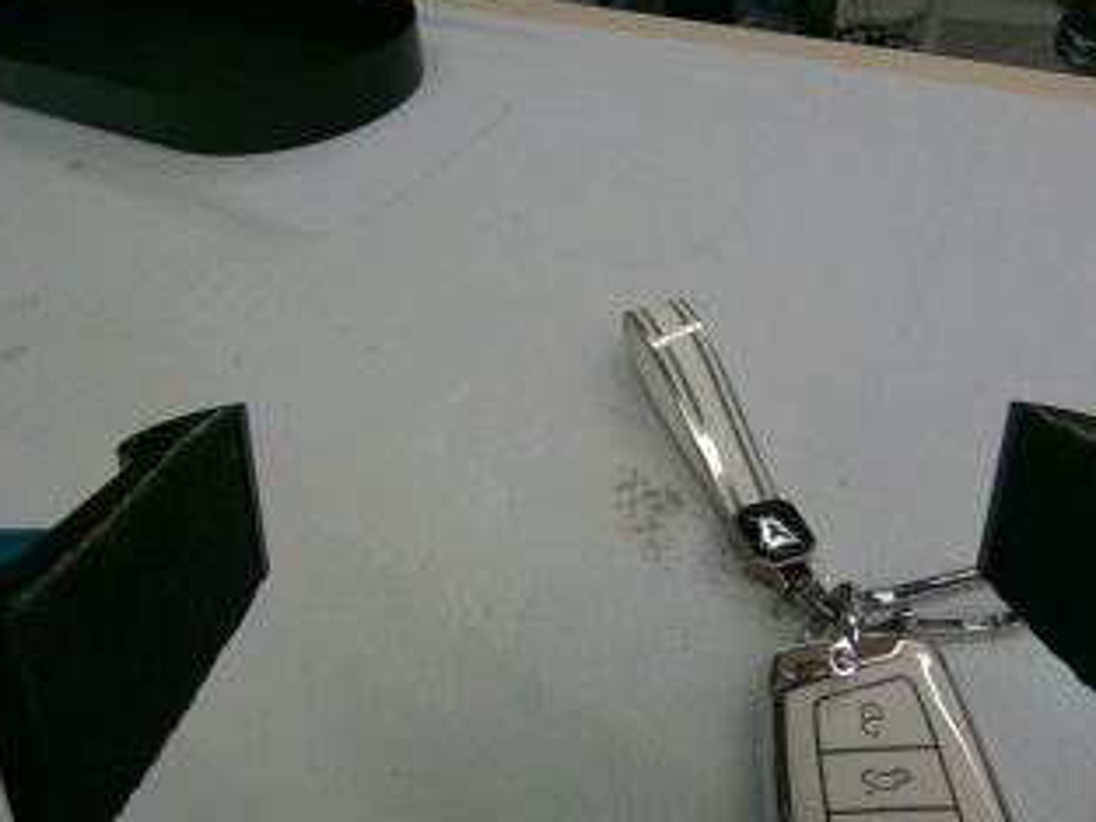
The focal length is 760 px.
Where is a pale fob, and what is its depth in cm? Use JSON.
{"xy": [877, 760], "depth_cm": 14.0}
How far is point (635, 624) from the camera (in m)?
0.173
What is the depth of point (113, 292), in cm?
28.4
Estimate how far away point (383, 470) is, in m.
0.211
